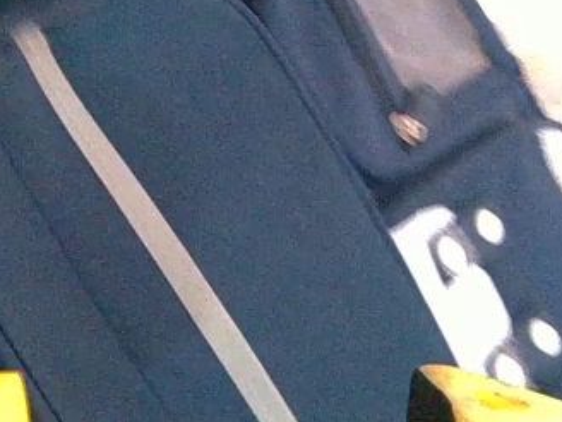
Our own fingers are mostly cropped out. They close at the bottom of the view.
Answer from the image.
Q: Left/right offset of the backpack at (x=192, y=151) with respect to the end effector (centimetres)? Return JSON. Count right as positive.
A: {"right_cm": -0.9}
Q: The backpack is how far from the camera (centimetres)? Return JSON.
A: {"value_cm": 24.0}
